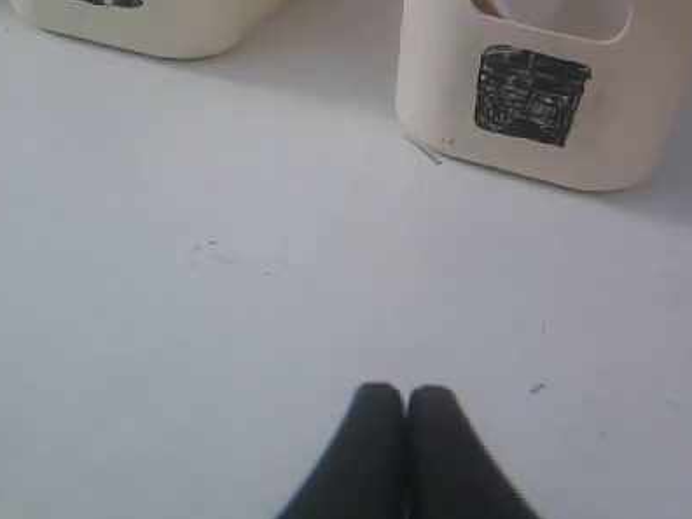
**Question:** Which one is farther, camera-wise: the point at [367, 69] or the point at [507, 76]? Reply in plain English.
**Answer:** The point at [367, 69] lies farther out.

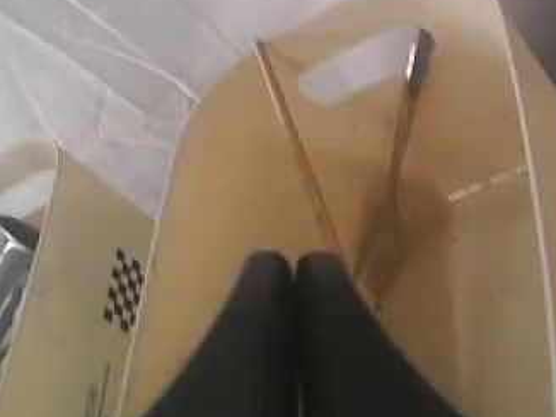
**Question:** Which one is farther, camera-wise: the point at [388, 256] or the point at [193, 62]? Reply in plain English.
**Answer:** The point at [193, 62] lies farther out.

